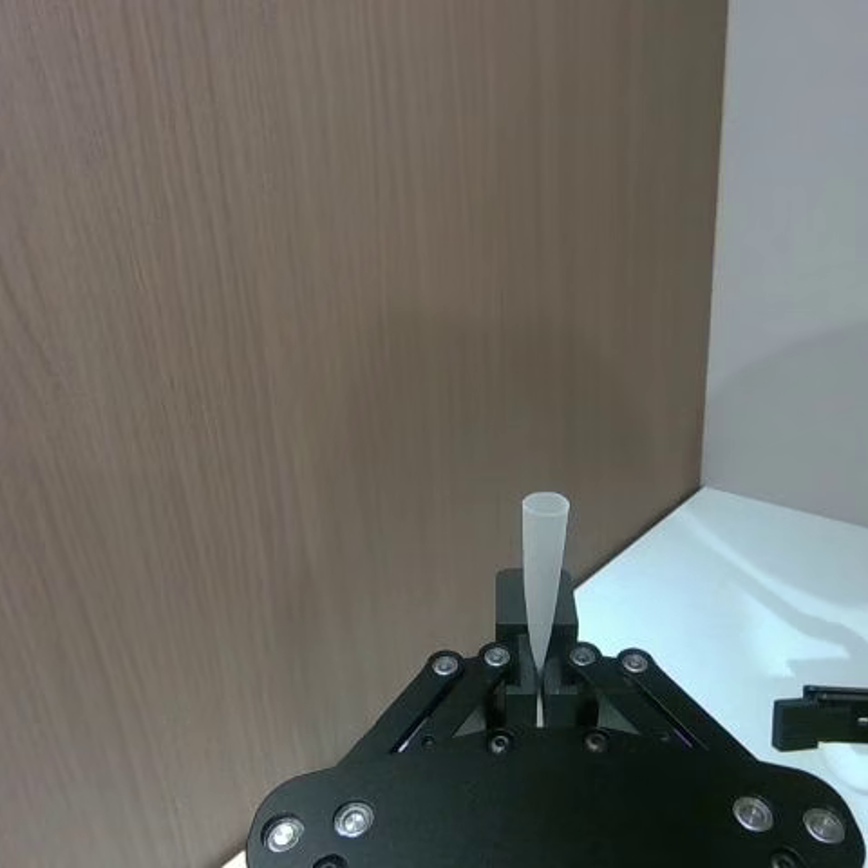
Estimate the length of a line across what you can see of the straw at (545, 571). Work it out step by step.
Physical span ≈ 3.7 cm
Endpoints: (545, 492), (545, 659)
Apparent span = 659 - 492 = 167 px
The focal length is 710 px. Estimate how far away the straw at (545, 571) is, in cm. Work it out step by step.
Depth = focal length * physical span / apparent span = 710 * 3.7 / 167 = 15.7 cm
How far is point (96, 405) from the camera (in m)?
0.306
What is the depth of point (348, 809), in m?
0.127
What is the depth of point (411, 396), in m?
0.457
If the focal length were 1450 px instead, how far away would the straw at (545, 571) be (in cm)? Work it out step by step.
Depth = focal length * physical span / apparent span = 1450 * 3.7 / 167 = 32.1 cm
